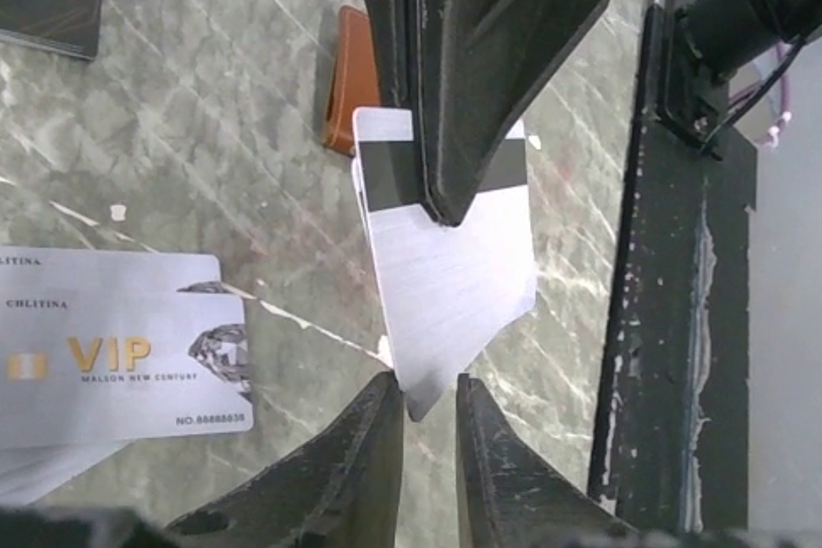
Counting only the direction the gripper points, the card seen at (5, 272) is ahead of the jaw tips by 0.081 meters.
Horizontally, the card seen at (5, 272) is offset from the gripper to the left.
